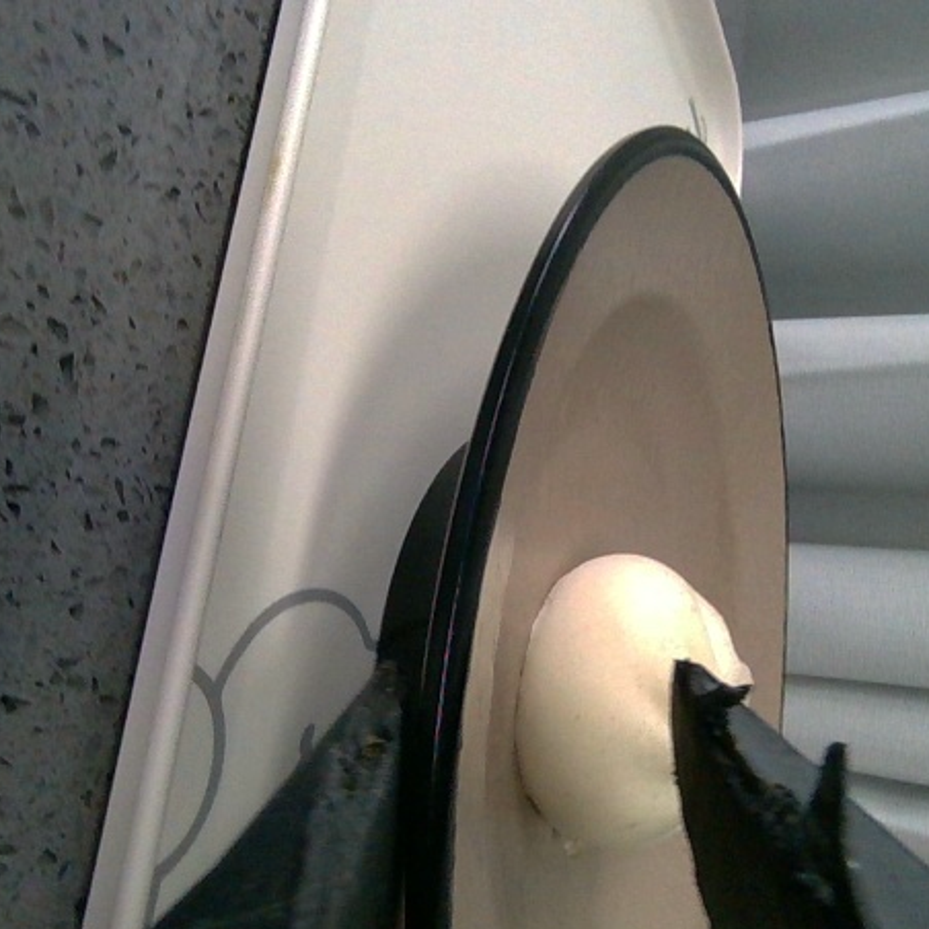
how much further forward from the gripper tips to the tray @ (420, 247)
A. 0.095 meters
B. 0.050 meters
A. 0.095 meters
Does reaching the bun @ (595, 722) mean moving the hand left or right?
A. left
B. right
B. right
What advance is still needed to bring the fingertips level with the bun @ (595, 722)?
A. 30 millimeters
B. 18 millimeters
A. 30 millimeters
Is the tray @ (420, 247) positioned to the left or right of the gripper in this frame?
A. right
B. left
B. left
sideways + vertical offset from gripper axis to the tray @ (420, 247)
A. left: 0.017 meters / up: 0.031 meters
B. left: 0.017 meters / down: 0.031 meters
A. left: 0.017 meters / up: 0.031 meters
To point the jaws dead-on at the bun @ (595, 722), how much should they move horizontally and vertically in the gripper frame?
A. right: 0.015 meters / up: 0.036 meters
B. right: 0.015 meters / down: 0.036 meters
B. right: 0.015 meters / down: 0.036 meters
